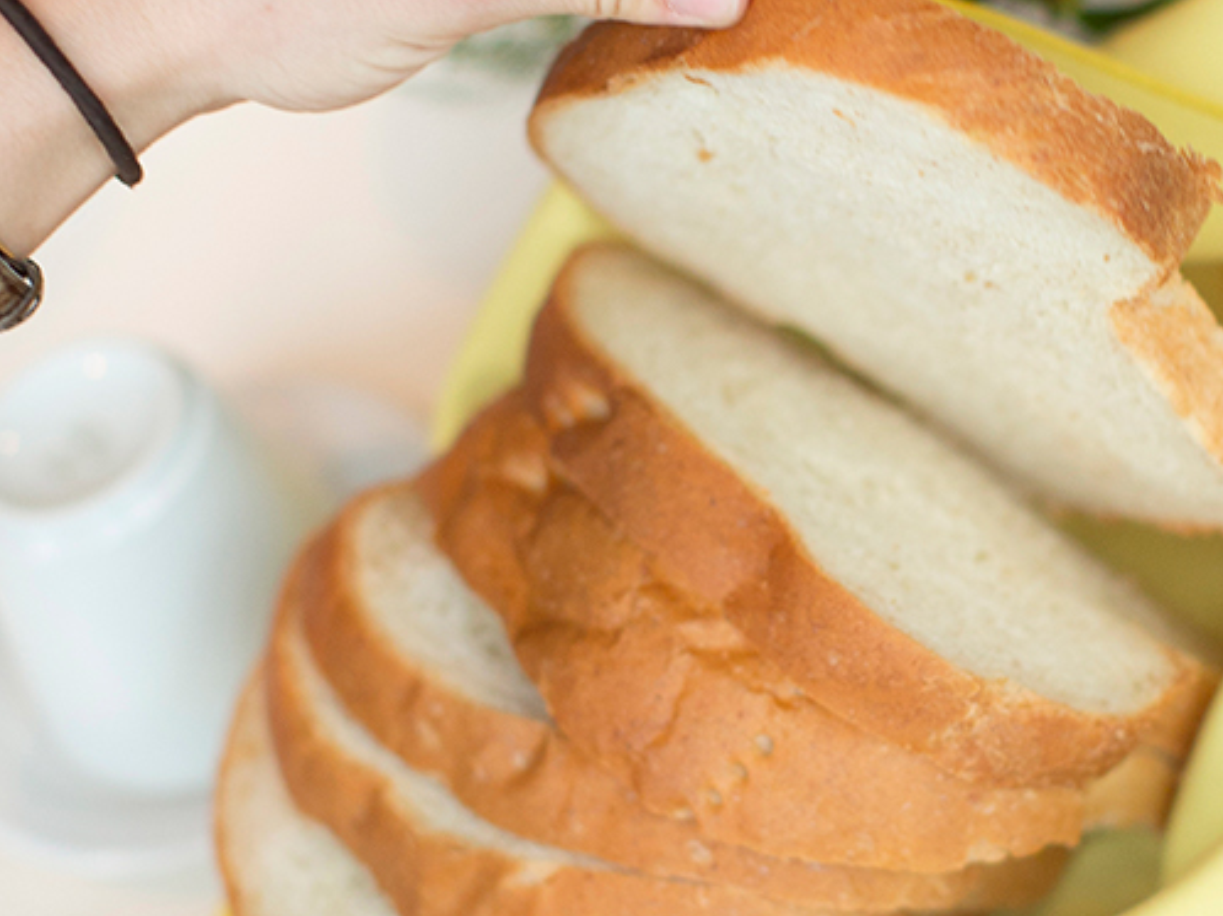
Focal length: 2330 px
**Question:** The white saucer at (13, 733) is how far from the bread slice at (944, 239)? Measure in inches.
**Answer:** Roughly 10.5 inches in a straight line.

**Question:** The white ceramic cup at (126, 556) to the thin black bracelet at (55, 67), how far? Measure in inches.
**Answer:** Close to 4.8 inches.

